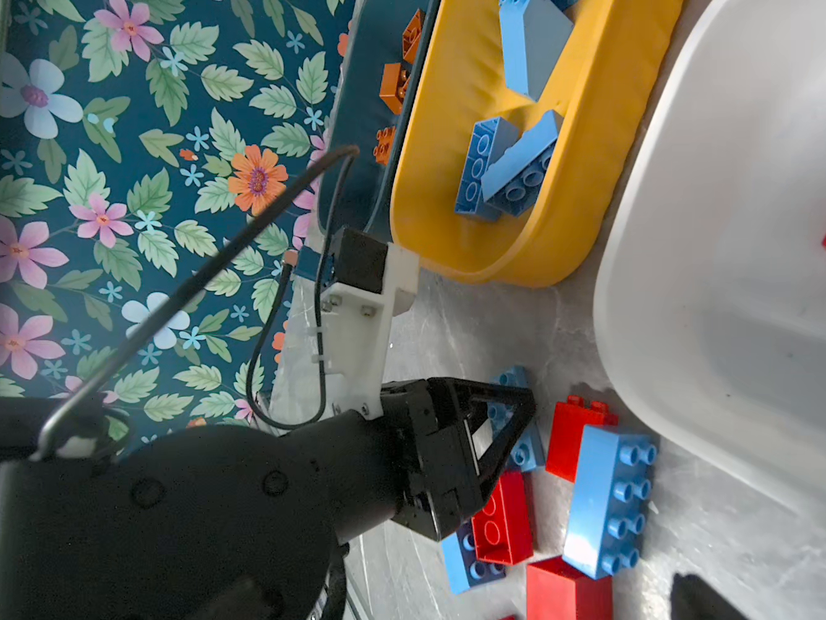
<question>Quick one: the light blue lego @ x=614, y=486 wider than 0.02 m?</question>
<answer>Yep</answer>
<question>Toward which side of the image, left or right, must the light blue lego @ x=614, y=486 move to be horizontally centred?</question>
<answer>left</answer>
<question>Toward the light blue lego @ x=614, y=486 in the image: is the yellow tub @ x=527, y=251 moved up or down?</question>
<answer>down</answer>
